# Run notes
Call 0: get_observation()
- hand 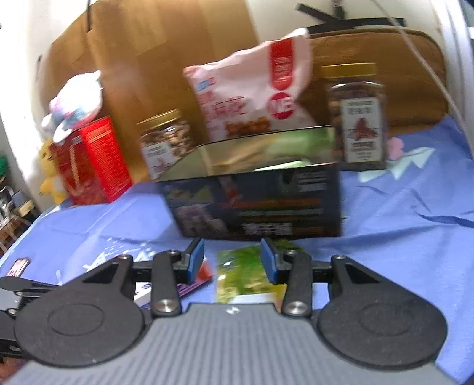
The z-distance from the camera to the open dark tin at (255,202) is 212 mm.
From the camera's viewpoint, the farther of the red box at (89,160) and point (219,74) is the red box at (89,160).
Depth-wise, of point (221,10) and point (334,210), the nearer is point (334,210).
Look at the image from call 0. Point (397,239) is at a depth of 164 mm.
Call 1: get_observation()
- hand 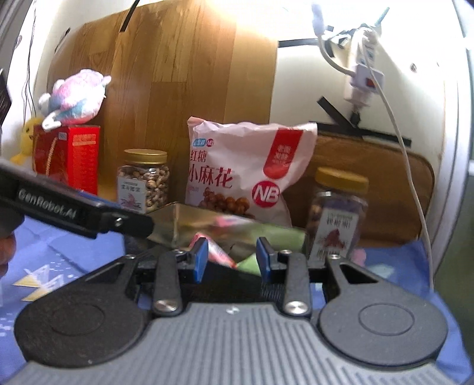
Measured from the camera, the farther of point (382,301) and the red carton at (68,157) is the red carton at (68,157).
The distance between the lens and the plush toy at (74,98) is 356 mm.
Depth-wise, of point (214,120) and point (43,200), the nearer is point (43,200).
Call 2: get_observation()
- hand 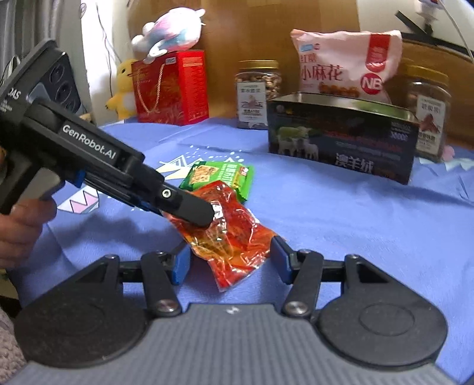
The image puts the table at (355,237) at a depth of 159 mm.
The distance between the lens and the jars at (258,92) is 428 mm.
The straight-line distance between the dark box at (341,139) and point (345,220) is 112 mm.
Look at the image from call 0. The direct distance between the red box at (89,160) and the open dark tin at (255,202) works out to 422 mm.
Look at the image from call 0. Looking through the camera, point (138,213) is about 382 mm away.
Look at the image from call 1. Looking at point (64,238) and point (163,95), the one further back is point (163,95).
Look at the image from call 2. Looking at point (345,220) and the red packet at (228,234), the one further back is point (345,220).
